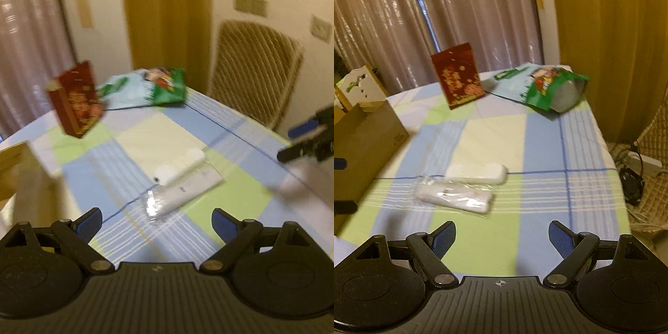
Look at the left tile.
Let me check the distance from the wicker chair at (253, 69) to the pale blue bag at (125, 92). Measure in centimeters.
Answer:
roughly 61.0 centimeters
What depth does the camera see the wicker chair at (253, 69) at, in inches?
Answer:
roughly 28.7 inches
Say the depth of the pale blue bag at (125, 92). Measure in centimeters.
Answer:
roughly 50.8 centimeters
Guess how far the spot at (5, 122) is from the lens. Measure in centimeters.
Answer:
roughly 102.7 centimeters
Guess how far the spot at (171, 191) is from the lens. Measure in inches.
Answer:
roughly 13.3 inches
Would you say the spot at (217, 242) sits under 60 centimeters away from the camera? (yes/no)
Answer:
yes
